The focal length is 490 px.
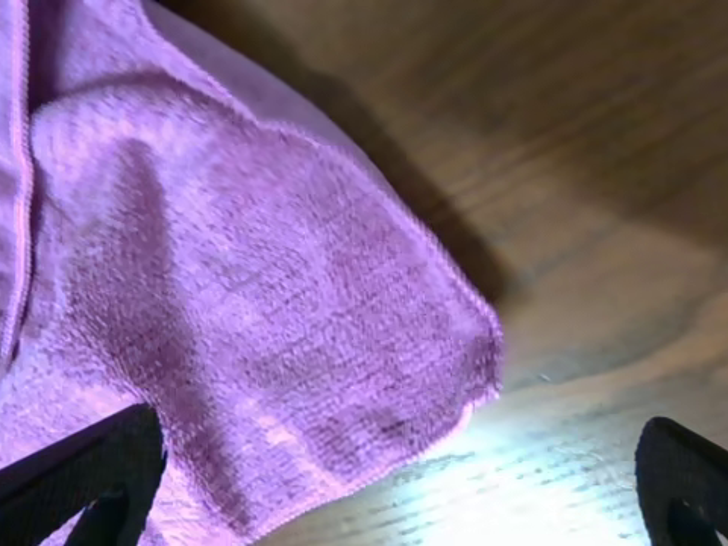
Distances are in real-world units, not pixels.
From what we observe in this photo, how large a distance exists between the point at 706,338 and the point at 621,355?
24 mm

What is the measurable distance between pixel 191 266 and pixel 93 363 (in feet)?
0.159

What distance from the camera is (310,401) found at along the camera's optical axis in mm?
176

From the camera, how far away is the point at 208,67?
0.517 ft

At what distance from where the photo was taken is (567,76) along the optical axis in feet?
0.468

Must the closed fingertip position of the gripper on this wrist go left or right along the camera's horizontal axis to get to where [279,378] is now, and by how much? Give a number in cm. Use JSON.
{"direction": "left", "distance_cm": 3.7}

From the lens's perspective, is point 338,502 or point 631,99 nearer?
point 631,99

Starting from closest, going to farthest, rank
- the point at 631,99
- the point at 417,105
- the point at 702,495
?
the point at 702,495
the point at 631,99
the point at 417,105

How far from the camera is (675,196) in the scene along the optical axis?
0.136 m

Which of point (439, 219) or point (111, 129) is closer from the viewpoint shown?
point (439, 219)

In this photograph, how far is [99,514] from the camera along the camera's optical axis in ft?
0.280

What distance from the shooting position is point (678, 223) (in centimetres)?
13.7

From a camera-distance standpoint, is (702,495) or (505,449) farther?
(505,449)

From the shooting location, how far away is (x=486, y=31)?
0.492ft

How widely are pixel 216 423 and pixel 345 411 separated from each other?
0.054 m

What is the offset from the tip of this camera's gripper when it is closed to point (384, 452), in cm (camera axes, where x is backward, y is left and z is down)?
(-7.6, -0.1, 2.8)

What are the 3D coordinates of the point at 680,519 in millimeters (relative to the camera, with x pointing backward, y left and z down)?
(-79, -54, 42)

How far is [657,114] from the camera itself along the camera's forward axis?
135 mm

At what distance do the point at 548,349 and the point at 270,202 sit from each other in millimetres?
106

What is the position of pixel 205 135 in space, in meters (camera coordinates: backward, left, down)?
(-0.174, 0.054, -0.048)

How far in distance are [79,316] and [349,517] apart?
12.4 centimetres

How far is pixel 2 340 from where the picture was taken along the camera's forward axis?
234 millimetres

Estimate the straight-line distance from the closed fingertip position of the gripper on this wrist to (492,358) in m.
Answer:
0.061

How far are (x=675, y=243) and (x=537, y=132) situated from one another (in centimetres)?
5.2

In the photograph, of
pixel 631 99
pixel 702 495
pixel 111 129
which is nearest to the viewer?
pixel 702 495

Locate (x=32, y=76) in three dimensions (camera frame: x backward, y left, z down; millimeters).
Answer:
(-210, 136, -81)

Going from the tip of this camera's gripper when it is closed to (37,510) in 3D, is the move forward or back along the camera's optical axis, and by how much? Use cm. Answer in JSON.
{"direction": "back", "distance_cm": 2.7}
